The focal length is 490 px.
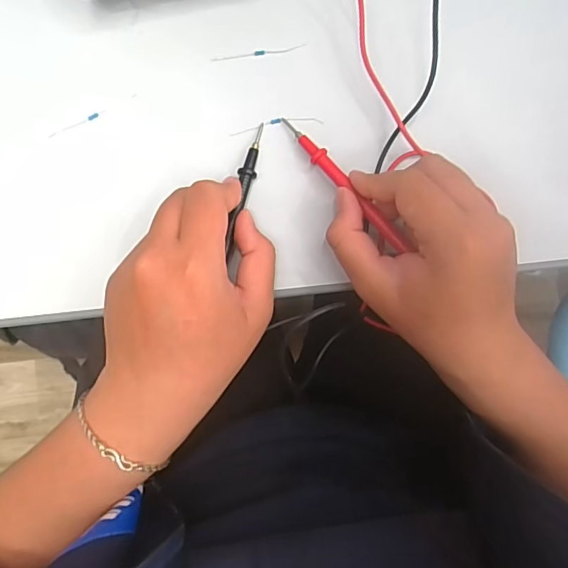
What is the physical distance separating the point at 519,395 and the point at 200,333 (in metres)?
0.170

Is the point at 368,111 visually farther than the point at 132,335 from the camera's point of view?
Yes

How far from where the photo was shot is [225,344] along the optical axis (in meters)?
0.240

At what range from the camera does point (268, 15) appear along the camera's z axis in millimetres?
282

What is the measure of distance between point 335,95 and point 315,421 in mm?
231

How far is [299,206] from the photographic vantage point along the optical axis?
0.954 feet

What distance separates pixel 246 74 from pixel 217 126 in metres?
0.036

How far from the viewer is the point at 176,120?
285 millimetres

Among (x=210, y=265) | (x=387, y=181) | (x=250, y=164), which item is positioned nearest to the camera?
(x=210, y=265)

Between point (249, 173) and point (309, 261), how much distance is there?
2.49 inches

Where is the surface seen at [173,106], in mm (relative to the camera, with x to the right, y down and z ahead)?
(-67, -108, 285)

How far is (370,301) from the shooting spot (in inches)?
10.20

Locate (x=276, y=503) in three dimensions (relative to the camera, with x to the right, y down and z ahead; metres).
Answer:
(-0.005, 0.123, 0.286)

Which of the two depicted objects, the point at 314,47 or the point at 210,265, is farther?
the point at 314,47

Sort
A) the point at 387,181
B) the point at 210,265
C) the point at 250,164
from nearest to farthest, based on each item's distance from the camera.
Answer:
1. the point at 210,265
2. the point at 387,181
3. the point at 250,164

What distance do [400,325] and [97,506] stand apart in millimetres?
183

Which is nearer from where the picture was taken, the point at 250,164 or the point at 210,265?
the point at 210,265

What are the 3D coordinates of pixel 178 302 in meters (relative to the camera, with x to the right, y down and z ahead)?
(-0.048, 0.007, 0.223)

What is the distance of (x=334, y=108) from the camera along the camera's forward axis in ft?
0.936

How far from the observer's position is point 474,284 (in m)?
0.229

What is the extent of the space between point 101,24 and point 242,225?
0.149 m

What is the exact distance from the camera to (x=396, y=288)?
9.70 inches

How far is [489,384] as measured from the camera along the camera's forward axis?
0.847 ft
